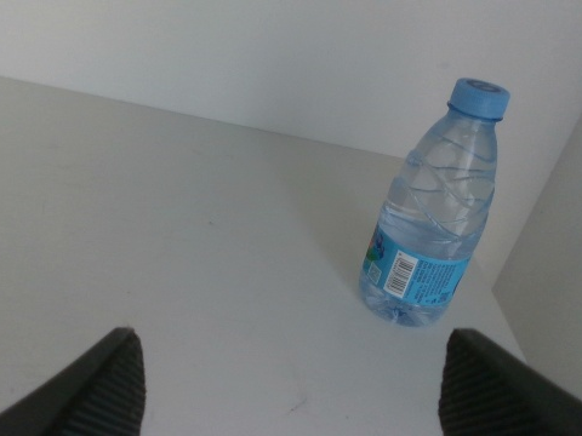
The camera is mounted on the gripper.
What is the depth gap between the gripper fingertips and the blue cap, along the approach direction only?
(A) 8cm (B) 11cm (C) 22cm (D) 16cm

(C) 22cm

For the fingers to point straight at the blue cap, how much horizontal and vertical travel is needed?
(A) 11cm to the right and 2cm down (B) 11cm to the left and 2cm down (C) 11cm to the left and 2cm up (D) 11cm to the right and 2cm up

(D) 11cm to the right and 2cm up

